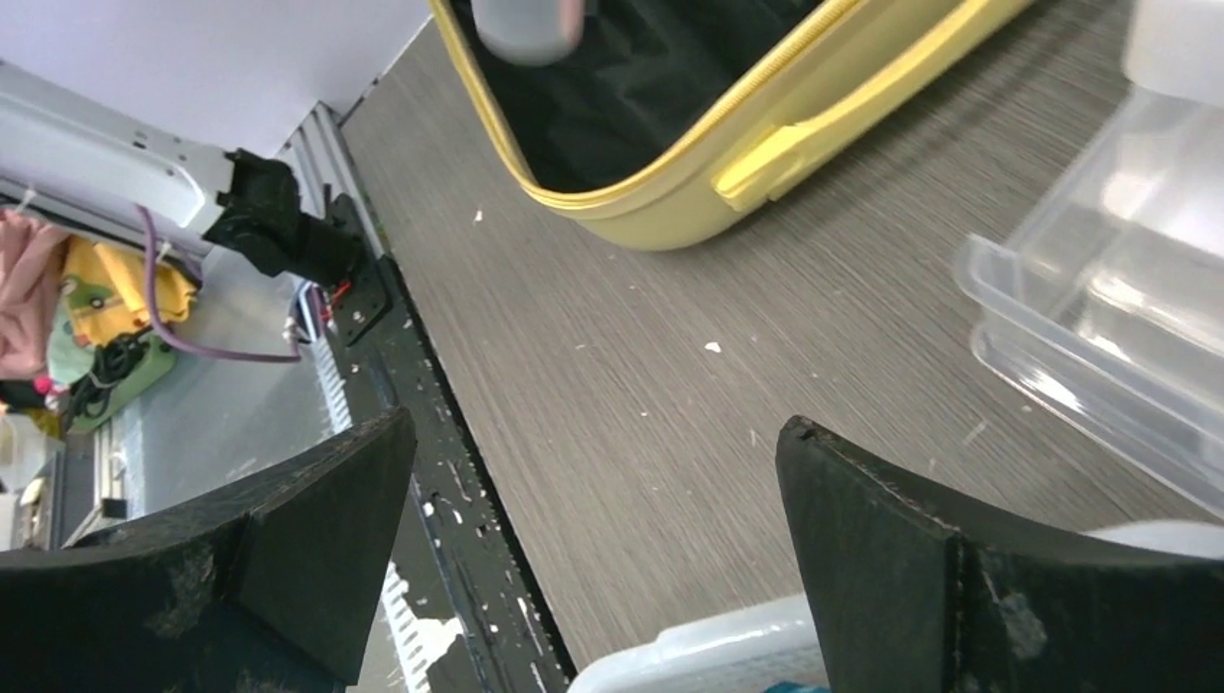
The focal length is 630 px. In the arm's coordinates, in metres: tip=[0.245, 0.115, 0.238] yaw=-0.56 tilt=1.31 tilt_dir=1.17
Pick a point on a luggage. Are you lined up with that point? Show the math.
Luggage: at (592, 123)
Spot straight below the gripper: (816, 530)
Error right in the image ≈ -0.121 m
Error up in the image ≈ 0.308 m
Image right, in the arm's axes = (cos(yaw), sin(yaw)) = (cos(-0.56), sin(-0.56)) = (0.847, -0.531)
Image up, in the arm's axes = (-sin(yaw), cos(yaw)) = (0.531, 0.847)
Move = error right × image right + error up × image up = -0.121 × (0.847, -0.531) + 0.308 × (0.531, 0.847) = (0.061, 0.325) m
Goal = tip + move = (0.245, 0.115) + (0.061, 0.325) = (0.306, 0.440) m
Distance to move = √(0.061² + 0.325²) = 0.331 m
Lined up (within 0.02 m)? 0.331 ≥ 0.02, so no
